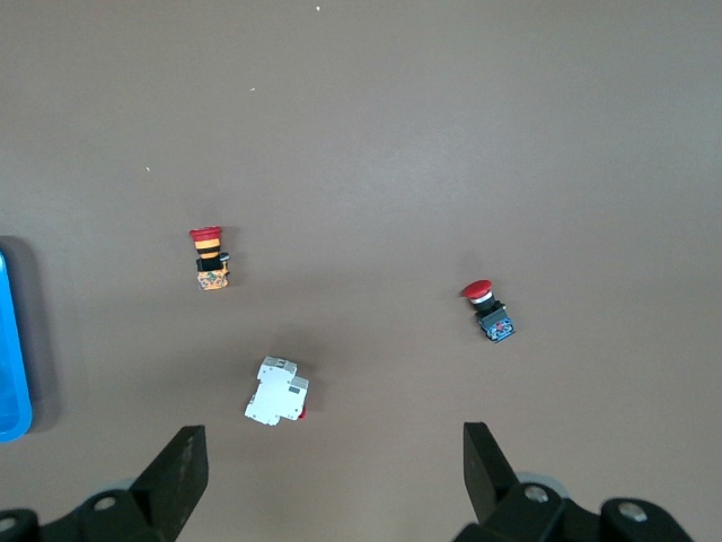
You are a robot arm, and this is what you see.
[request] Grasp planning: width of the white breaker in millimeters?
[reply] roughly 63 millimeters
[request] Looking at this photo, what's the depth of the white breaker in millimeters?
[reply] roughly 558 millimeters
